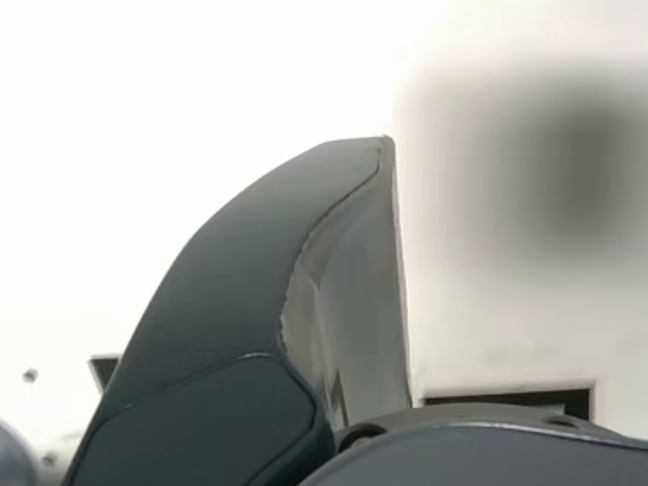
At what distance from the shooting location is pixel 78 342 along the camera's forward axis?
15.75 inches

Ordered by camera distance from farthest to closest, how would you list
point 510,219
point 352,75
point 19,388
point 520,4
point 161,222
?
point 19,388 → point 161,222 → point 510,219 → point 352,75 → point 520,4

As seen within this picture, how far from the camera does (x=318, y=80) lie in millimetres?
307

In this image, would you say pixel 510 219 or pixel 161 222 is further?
pixel 161 222

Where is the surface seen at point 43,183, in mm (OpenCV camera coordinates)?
(-144, -31, 354)

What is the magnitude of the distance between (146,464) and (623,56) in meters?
0.281

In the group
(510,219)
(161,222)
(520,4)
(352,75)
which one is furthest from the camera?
(161,222)

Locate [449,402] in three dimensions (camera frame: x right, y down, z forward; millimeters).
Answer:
(73, 92, 382)

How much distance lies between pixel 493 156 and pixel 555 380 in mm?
140

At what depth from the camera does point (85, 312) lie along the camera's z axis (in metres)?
0.390

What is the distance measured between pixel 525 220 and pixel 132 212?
0.664 feet

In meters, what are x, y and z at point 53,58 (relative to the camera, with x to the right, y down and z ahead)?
(-0.128, -0.088, 0.321)

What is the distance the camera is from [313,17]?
294 mm

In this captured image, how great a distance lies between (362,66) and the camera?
11.82 inches

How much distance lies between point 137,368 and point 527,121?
26.1cm

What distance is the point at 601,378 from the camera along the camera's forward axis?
0.360 metres

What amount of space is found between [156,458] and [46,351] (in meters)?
0.371

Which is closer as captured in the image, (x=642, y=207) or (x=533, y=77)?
(x=533, y=77)

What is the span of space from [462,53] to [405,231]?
0.094m

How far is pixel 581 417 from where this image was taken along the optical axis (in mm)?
375

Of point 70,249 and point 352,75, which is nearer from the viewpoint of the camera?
point 352,75

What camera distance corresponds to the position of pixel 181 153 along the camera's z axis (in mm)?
335

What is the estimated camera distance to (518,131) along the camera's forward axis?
0.303 m
